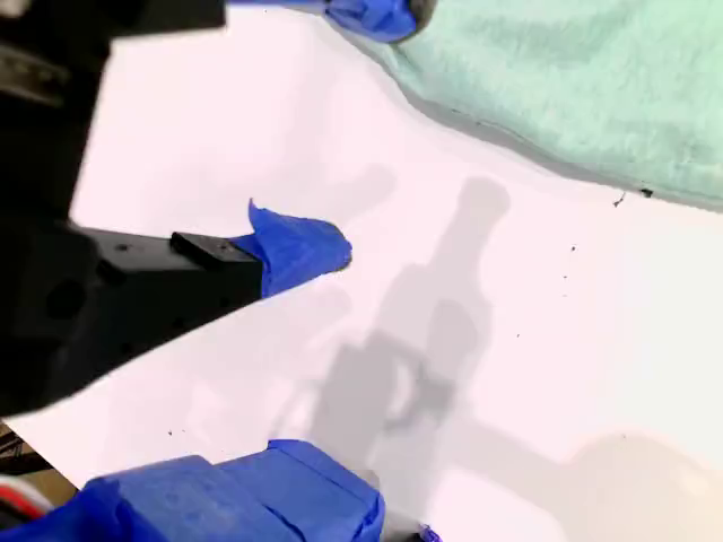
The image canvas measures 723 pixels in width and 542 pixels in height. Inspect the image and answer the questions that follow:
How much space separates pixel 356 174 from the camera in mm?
189

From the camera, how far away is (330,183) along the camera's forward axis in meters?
0.20

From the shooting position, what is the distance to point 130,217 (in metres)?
0.28

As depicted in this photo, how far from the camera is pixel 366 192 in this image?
18.7 cm
